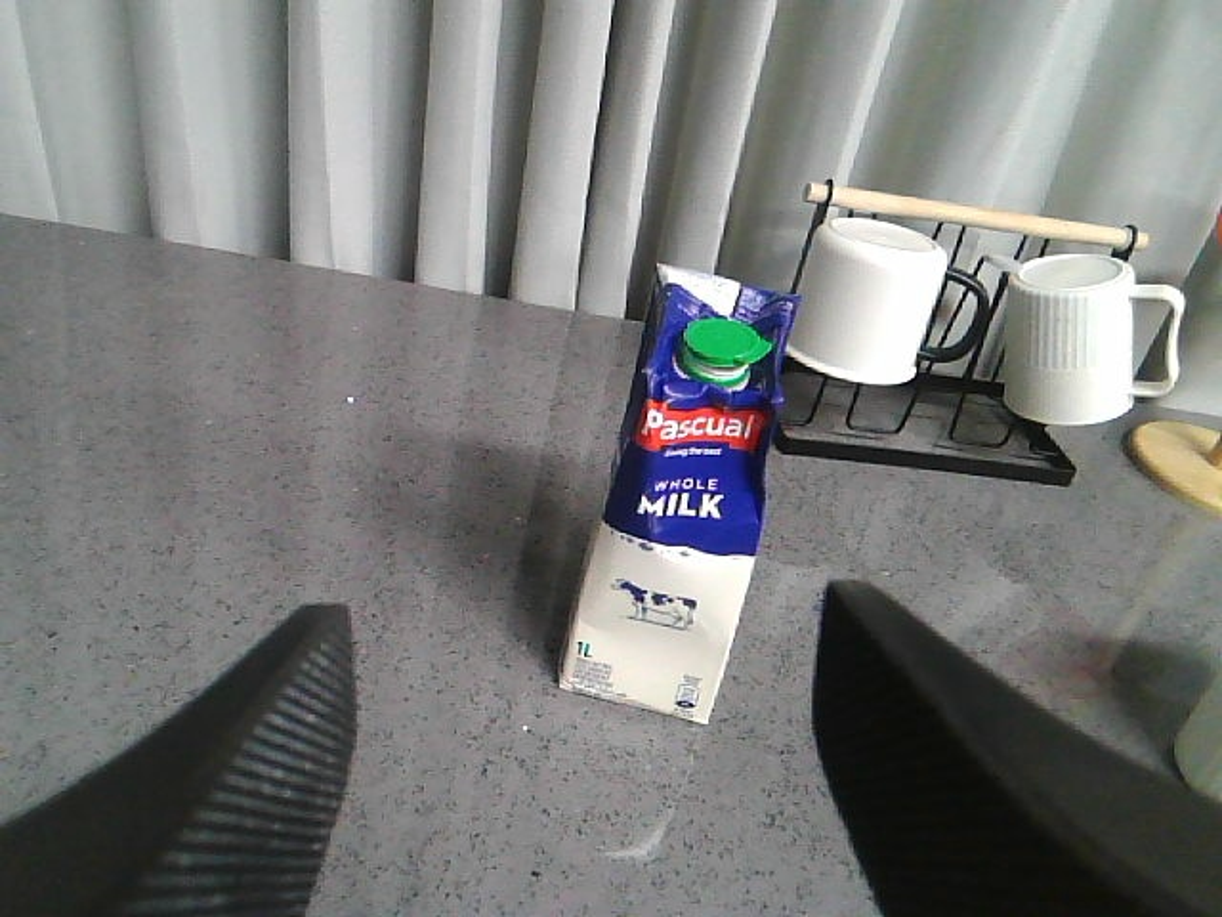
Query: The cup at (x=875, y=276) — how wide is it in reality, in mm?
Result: Roughly 129 mm.
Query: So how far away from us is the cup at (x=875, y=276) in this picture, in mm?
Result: 593 mm, roughly.
